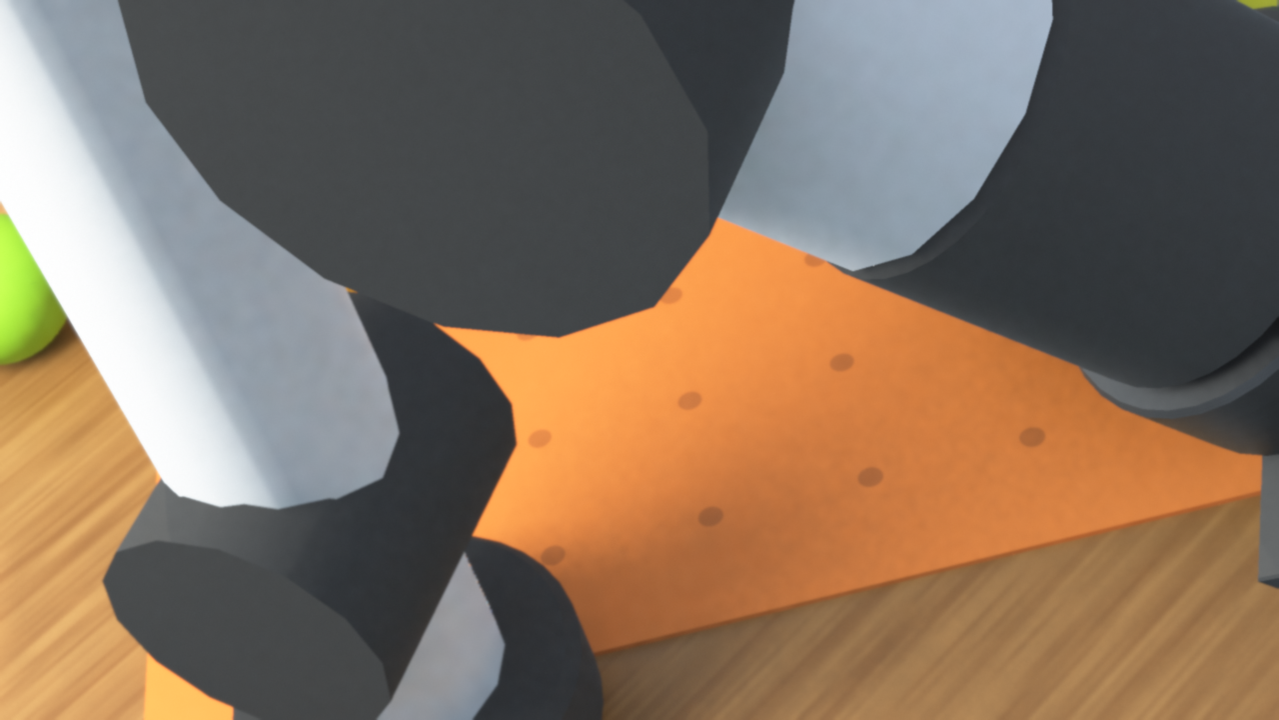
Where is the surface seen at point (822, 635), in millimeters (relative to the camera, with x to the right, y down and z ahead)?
(57, 86, 722)

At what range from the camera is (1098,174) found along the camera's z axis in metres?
0.347

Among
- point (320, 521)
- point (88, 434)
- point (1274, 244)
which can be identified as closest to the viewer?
point (1274, 244)

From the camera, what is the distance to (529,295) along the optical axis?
0.326 metres

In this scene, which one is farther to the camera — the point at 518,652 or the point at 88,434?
the point at 88,434

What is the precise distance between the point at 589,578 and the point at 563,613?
0.053m

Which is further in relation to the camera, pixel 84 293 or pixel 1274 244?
pixel 84 293

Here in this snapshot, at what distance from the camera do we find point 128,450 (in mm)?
856

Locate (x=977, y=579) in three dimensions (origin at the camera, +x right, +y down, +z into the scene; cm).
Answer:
(10.6, 6.8, 72.3)

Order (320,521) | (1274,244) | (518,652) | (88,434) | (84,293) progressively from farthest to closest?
(88,434), (518,652), (320,521), (84,293), (1274,244)

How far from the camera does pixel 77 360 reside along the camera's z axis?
0.899m

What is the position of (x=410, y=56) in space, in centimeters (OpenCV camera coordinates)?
(-2.9, -3.9, 29.7)

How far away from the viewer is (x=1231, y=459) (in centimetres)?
72.9

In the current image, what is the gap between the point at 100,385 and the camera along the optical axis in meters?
0.885

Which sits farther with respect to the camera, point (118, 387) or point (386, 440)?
point (386, 440)

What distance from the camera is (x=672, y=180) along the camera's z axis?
0.977 ft

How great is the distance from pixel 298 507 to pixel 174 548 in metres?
0.033

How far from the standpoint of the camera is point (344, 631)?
0.601 metres

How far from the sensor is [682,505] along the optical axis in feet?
2.527

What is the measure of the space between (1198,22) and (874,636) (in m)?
0.383

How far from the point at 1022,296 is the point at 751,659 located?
1.233ft

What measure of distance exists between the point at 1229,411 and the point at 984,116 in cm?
8.1

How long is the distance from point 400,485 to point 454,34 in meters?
0.339
